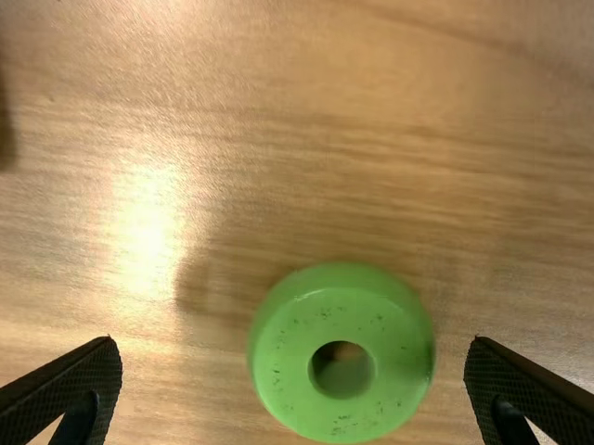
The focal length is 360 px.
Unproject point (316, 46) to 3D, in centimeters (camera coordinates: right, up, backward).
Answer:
(0.7, 4.8, -9.7)

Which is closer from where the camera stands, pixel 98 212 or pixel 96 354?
pixel 96 354

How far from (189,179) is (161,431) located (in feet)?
0.302

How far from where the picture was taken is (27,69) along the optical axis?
0.103 m

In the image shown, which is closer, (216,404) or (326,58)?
(326,58)

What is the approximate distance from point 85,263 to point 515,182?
0.133 m

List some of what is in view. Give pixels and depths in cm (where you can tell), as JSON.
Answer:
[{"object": "table", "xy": [297, 177], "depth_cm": 10.5}, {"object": "light green ring", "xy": [342, 316]}]

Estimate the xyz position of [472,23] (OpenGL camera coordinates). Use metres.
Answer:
(0.047, 0.052, -0.093)

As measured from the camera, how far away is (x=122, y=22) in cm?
9.9

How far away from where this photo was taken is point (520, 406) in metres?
0.072

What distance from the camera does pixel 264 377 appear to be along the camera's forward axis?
0.318 ft

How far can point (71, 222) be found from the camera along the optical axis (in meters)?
0.113

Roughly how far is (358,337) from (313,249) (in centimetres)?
2.9

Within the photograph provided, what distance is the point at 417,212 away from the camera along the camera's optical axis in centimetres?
10.5

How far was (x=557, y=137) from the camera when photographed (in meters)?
0.098

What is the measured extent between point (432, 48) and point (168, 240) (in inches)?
3.68

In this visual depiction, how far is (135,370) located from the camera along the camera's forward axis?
0.123m
